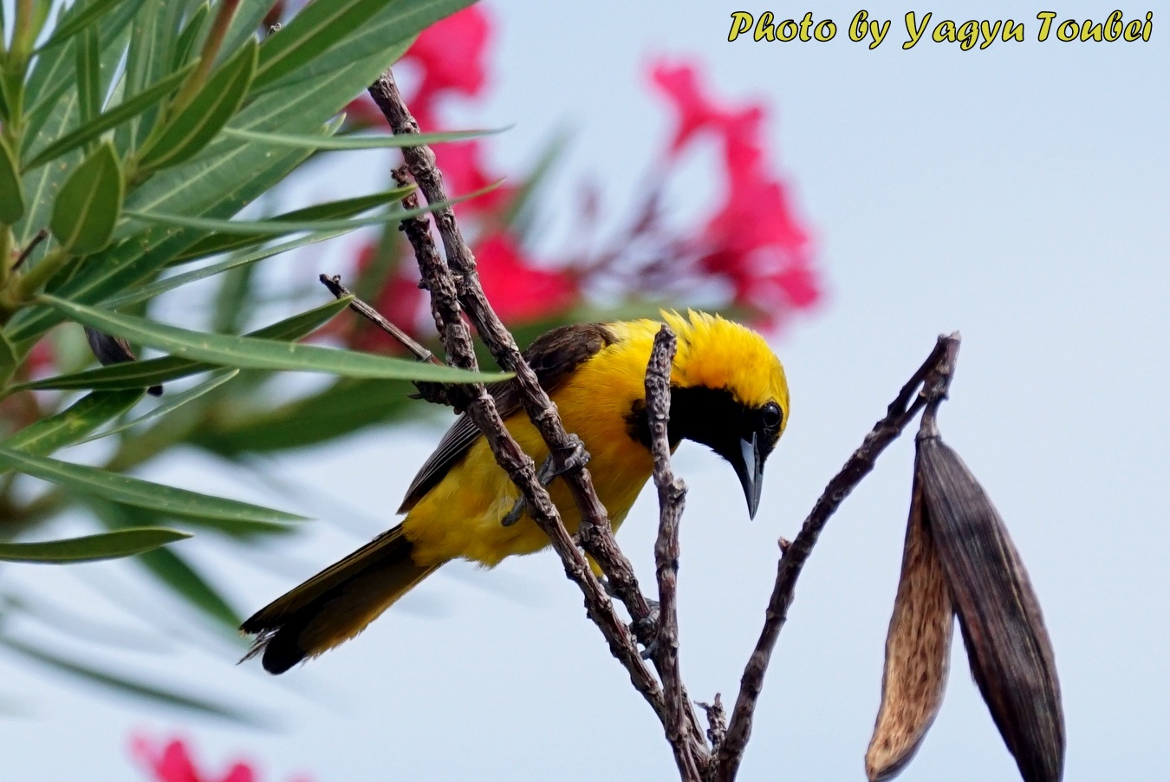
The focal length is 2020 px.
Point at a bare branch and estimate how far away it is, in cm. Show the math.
Pixel: (534, 398)
Opposite edges: (374, 84), (660, 717)
Size in the image = √((660 − 374)² + (717 − 84)²) = 695 px
Physical size ≈ 18.5 cm
Depth = focal length × physical size ÷ size in the image = 2020 × 18.5 ÷ 695 = 53.8 cm
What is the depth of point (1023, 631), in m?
0.461
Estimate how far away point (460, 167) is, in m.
0.726
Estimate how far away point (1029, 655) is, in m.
0.460
